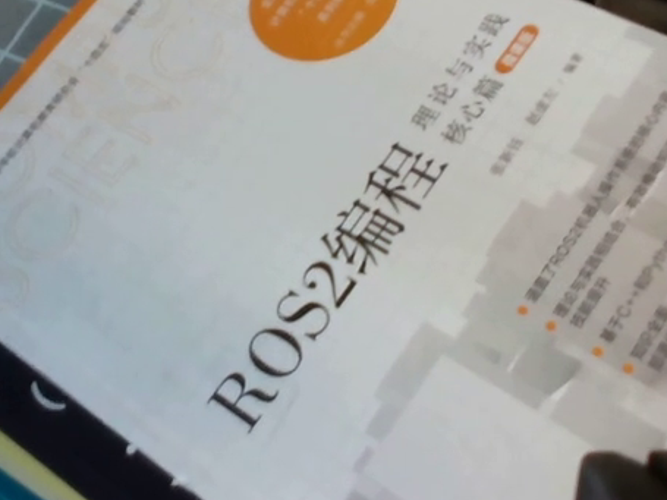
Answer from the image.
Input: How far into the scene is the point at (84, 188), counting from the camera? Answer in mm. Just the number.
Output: 294
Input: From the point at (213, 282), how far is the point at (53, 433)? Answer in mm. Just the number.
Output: 71
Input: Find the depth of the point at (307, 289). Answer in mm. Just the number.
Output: 265
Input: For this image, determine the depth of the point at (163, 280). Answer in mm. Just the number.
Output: 274
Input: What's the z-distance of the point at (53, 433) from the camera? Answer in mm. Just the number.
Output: 277
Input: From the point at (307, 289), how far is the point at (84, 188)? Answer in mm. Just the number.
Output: 87
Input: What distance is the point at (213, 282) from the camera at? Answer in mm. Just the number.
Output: 271
